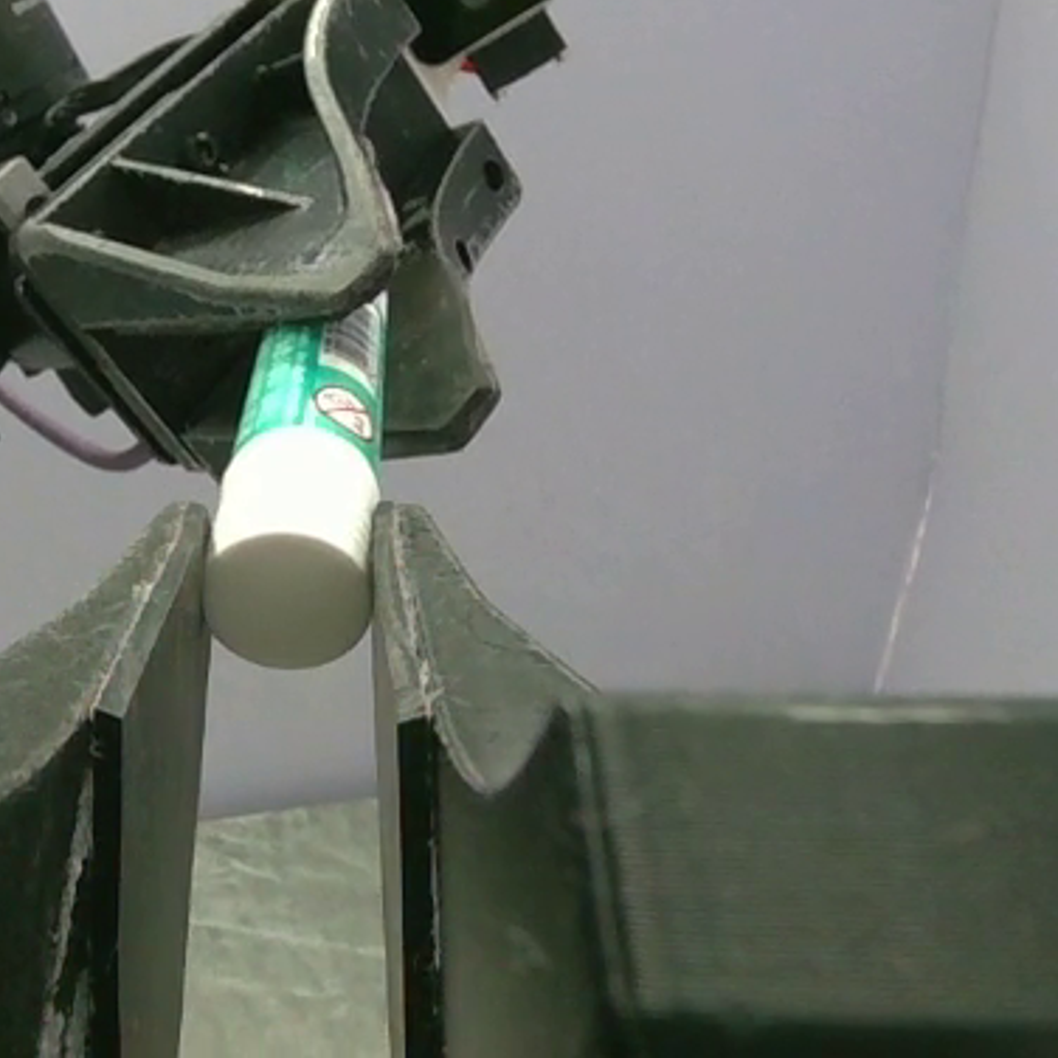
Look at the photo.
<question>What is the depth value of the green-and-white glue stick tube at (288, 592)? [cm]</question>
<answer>13.4 cm.</answer>
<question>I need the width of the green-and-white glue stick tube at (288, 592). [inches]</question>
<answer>0.7 in.</answer>
